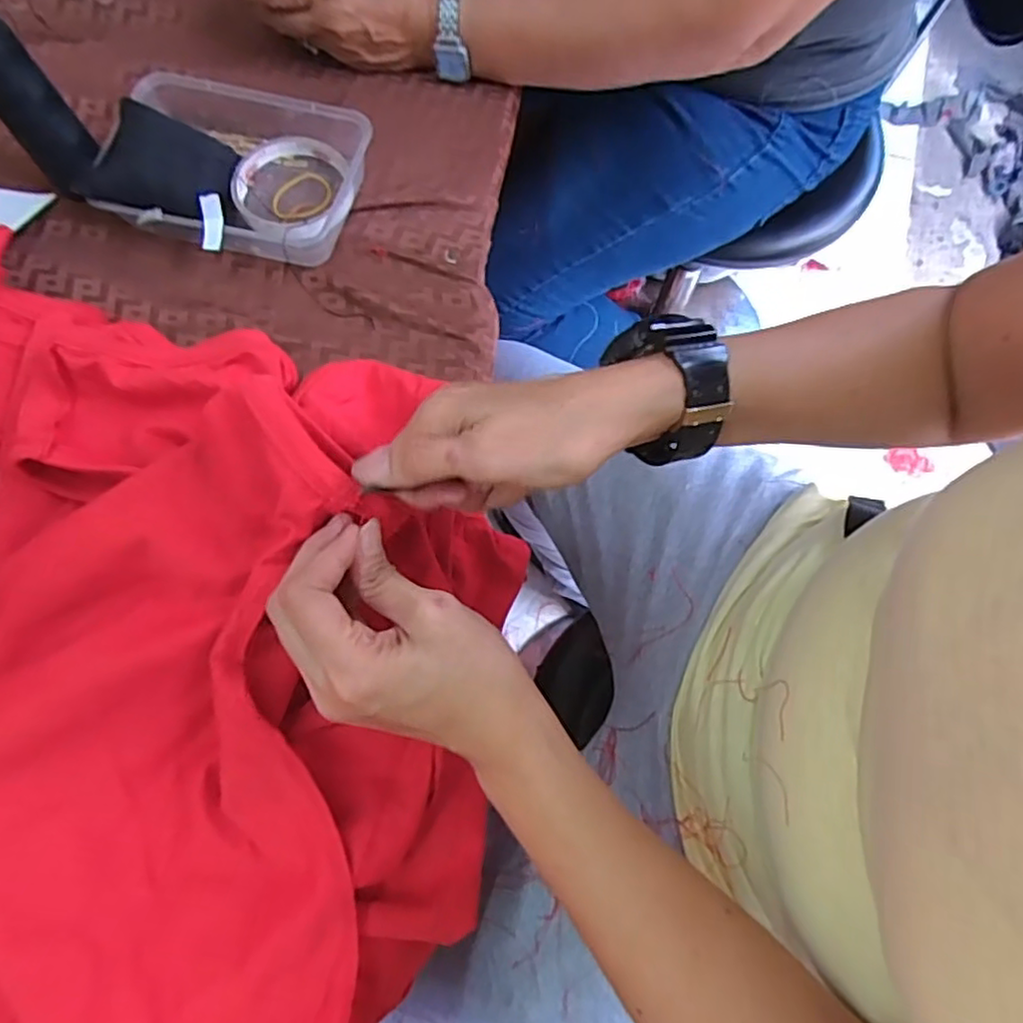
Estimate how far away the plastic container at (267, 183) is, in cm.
46.3
